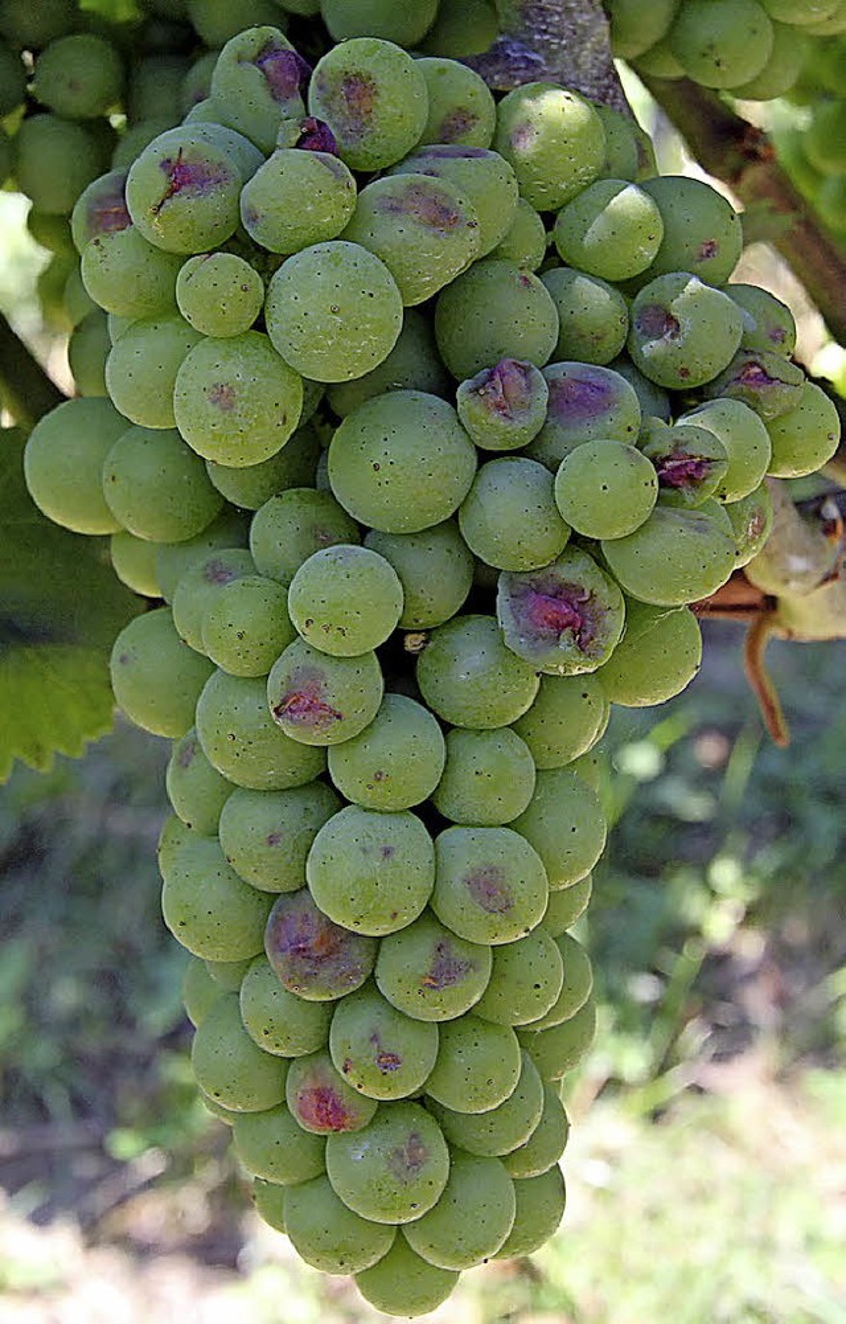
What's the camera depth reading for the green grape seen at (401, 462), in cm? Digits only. 22.4
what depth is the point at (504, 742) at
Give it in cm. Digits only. 23.2
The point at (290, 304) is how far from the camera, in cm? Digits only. 21.8
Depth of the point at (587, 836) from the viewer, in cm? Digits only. 23.7
